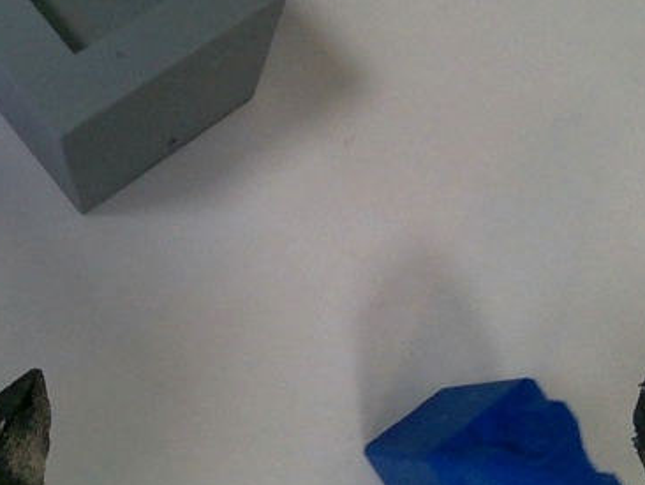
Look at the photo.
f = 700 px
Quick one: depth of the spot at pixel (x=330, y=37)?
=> Roughly 32.9 centimetres.
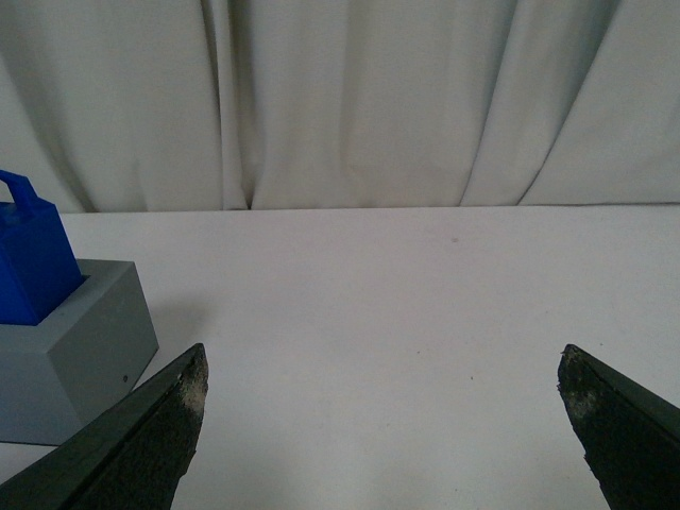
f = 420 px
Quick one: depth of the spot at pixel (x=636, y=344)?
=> Roughly 34.8 centimetres.
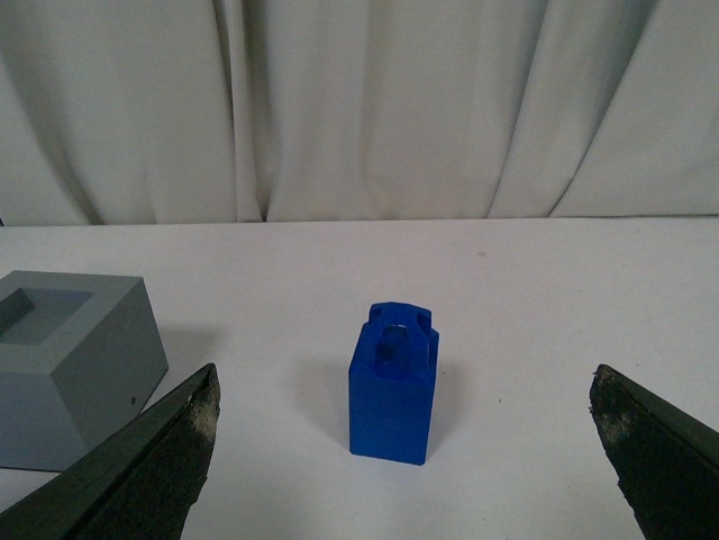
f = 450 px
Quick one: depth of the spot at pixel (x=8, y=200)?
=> Roughly 54.5 centimetres.
